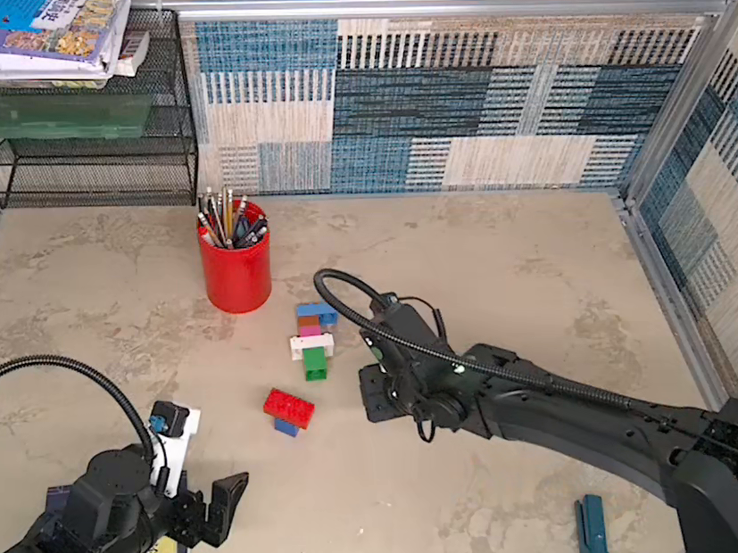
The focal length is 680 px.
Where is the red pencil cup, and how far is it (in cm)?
(238, 281), 103.1 cm
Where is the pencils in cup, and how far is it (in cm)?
(226, 220), 102.5 cm
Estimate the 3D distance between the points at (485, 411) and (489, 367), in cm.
4.5
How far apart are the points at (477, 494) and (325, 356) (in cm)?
28.2
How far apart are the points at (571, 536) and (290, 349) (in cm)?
44.2
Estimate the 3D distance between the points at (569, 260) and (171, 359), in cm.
68.2
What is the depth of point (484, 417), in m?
0.621
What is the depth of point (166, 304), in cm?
109.1
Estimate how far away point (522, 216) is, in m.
1.220
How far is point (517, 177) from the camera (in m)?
1.258
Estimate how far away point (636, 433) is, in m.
0.507
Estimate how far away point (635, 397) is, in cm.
98.1
